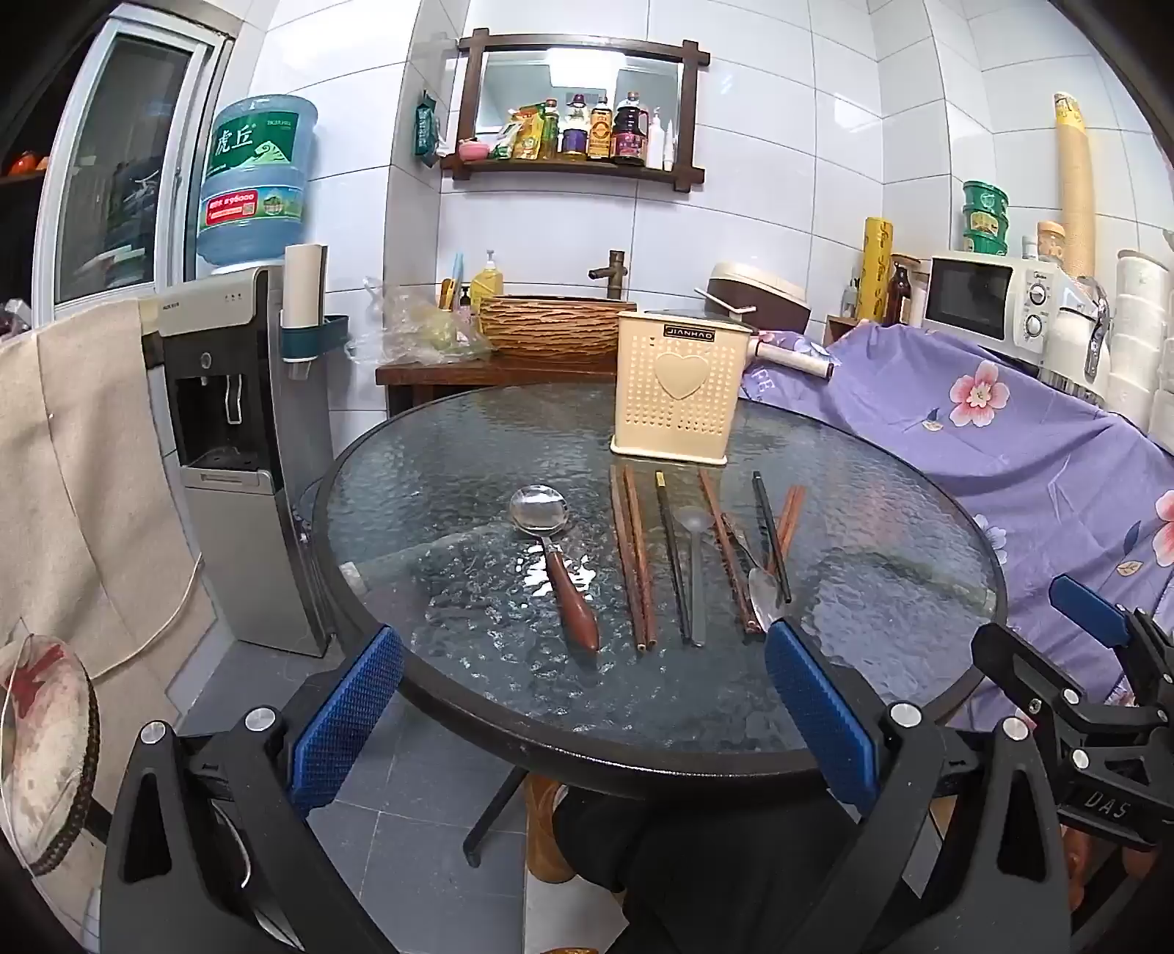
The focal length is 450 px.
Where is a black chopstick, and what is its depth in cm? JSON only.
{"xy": [760, 488], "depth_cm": 44.0}
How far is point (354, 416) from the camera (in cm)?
99.9
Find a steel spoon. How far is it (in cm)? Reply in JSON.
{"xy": [540, 511], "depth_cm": 34.1}
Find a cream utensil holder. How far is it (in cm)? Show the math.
Location: (679, 369)
Endpoints: (617, 381), (736, 394)
Size in the image = sqrt((736 - 617)^2 + (394 - 381)^2) = 120 px
Actual size ≈ 12.9 cm
Distance = focal length * actual size / size in the image = 450 * 12.9 / 120 = 48.4 cm
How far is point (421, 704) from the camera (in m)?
0.206
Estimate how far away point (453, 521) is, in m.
0.351
